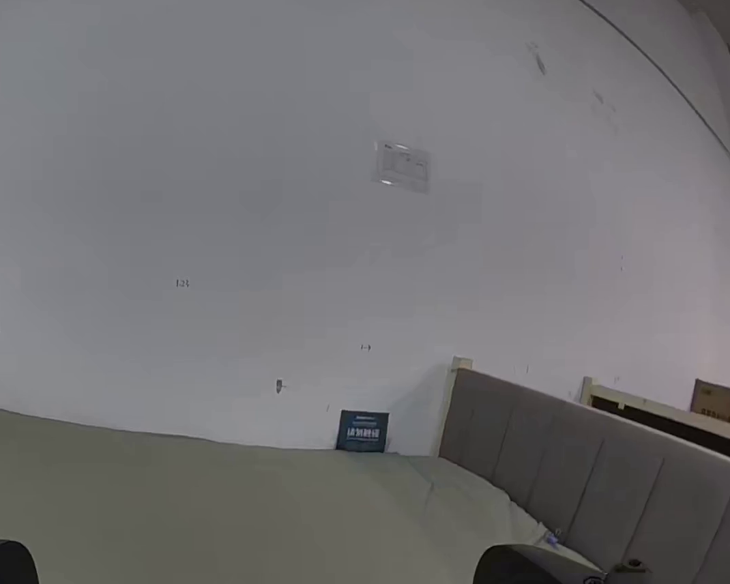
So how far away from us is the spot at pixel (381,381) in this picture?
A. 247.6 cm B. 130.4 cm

B

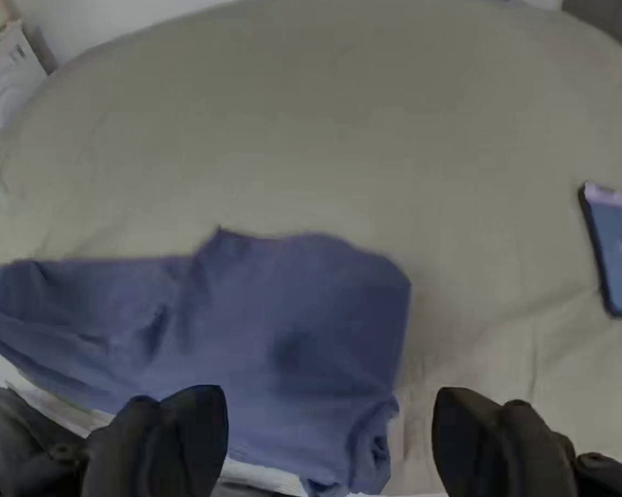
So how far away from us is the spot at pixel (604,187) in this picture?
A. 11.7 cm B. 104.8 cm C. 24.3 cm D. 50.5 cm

C

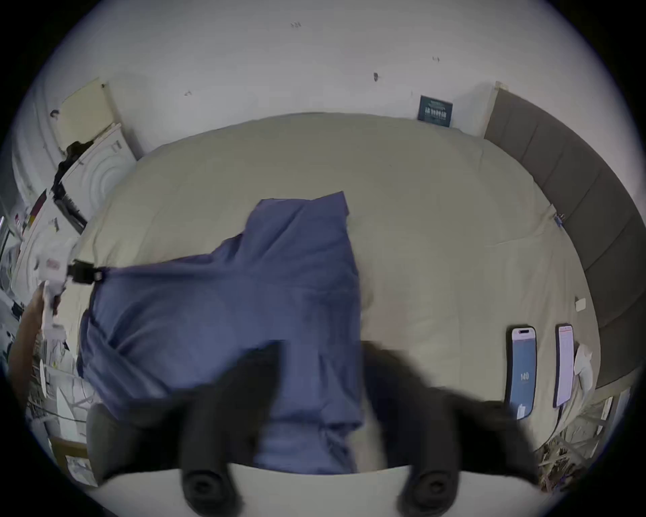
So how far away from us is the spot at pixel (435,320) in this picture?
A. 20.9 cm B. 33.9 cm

A

